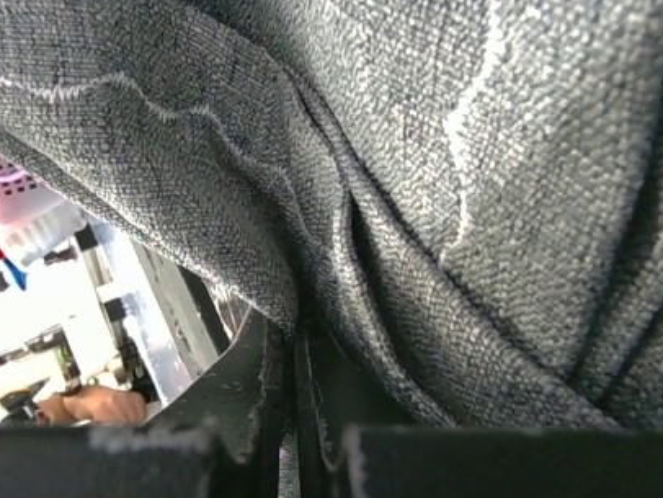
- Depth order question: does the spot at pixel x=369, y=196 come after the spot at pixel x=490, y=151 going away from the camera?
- Yes.
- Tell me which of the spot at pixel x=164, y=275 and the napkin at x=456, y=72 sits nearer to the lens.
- The napkin at x=456, y=72.
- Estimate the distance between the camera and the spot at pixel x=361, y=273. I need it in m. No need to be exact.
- 0.11 m.
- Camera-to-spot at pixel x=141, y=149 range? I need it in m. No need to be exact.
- 0.11 m.
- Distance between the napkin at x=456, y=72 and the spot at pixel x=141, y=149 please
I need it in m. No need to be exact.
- 0.06 m.
